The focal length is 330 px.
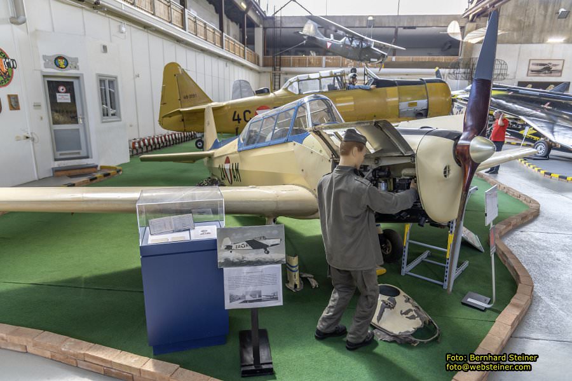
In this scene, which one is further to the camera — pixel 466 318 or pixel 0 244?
pixel 0 244

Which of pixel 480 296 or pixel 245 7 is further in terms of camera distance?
pixel 245 7

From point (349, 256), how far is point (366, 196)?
506 millimetres

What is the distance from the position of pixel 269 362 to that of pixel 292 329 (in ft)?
1.81

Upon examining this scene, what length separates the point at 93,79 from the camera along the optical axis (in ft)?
31.6

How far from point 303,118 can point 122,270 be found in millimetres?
3128

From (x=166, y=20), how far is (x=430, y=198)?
598 inches

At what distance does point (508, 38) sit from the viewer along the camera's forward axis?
974 inches

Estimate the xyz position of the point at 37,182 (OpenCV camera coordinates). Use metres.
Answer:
(-6.16, -0.20, 8.27)

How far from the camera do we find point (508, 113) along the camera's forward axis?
541 inches

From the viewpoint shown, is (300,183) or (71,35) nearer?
(300,183)

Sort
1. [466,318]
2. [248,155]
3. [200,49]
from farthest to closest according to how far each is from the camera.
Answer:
[200,49] > [248,155] > [466,318]

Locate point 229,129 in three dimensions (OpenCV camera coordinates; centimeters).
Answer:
(-206, -223, 1220)

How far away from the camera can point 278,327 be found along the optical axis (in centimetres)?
321

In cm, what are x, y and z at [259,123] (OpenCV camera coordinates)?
(-43, -110, 543)

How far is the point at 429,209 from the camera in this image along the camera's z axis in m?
3.18

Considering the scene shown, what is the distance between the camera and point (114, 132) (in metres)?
10.7

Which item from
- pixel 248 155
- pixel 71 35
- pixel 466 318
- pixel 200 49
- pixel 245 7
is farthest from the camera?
pixel 245 7

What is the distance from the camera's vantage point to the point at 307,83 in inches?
421

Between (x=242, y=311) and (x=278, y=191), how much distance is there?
1.46 m

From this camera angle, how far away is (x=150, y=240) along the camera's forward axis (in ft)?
8.88

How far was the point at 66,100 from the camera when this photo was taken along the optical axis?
9.17 meters

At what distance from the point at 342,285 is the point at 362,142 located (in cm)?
123
